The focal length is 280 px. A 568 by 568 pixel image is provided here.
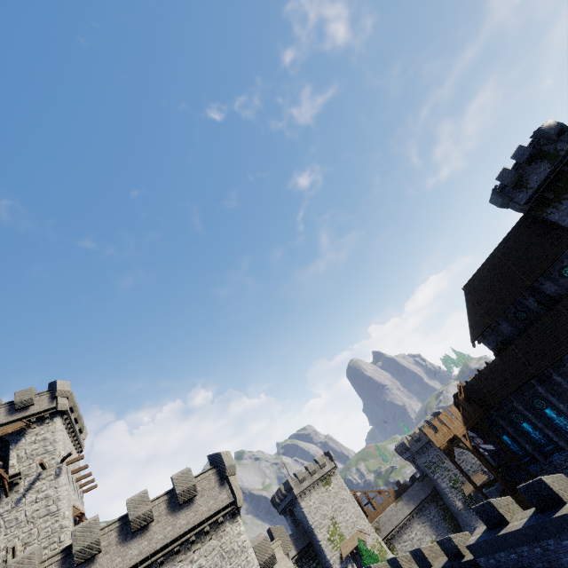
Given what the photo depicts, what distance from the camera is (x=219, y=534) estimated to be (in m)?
19.7

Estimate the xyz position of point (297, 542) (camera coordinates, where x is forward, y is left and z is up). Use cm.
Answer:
(4750, -230, -4327)

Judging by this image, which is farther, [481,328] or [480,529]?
[481,328]

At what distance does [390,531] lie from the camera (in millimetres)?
51094

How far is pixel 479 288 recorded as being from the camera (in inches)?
1388

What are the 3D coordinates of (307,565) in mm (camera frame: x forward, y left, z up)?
(45969, -3807, -45610)

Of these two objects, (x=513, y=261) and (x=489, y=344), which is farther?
(x=489, y=344)

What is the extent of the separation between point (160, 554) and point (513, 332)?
124 feet

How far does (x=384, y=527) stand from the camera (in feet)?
169

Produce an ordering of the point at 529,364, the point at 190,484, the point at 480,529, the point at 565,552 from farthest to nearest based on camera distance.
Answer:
the point at 529,364 → the point at 190,484 → the point at 480,529 → the point at 565,552

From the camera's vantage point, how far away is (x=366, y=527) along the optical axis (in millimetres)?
49406

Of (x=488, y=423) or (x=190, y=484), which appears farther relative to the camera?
(x=488, y=423)

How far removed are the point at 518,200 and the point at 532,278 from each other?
8.09 metres

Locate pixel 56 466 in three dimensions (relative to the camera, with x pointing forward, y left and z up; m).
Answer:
(24.56, 19.69, -15.77)

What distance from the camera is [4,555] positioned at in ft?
66.1

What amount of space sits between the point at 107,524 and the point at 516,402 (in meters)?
37.4

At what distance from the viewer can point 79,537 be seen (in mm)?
17344

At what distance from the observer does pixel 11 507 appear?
22031mm

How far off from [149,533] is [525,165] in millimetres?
43860

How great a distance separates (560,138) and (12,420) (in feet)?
183

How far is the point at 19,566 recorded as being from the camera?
15922mm

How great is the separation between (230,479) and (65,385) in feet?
66.8

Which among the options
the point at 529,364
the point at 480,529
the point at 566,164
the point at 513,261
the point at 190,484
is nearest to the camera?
the point at 480,529
